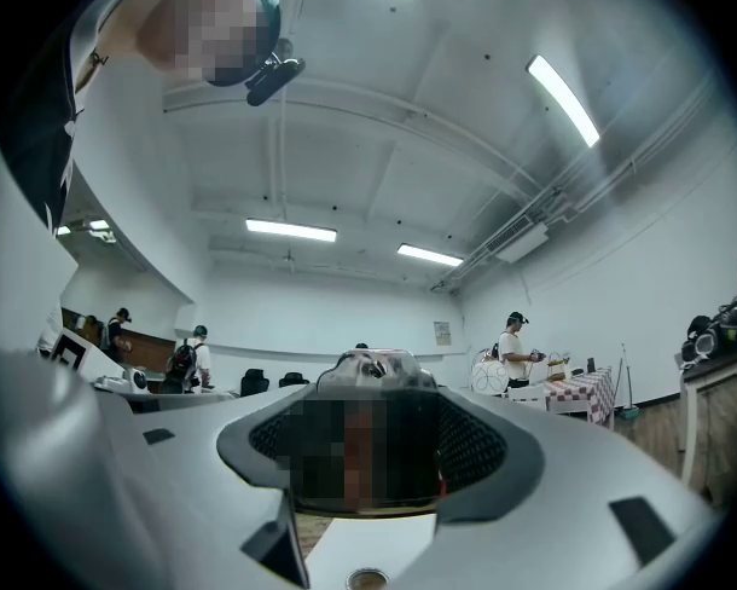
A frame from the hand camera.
1. Let me know the depth of the spot at (291, 339).
a. 1.95 meters b. 1.28 meters c. 2.96 meters d. 4.49 meters
c. 2.96 meters
2. the spot at (395, 126) further from lens than the spot at (512, 284)
a. Yes b. No
b. No
3. Which sits closer to the camera, the spot at (476, 287) or the spot at (320, 201), in this frame?
a. the spot at (476, 287) b. the spot at (320, 201)
b. the spot at (320, 201)
4. Depth comparison between the spot at (262, 343) and the spot at (400, 188): which is farther?
a. the spot at (400, 188) b. the spot at (262, 343)
b. the spot at (262, 343)
5. How far is it from the spot at (400, 188) over to the spot at (320, 201)?
a. 2.11 meters b. 1.16 meters
b. 1.16 meters
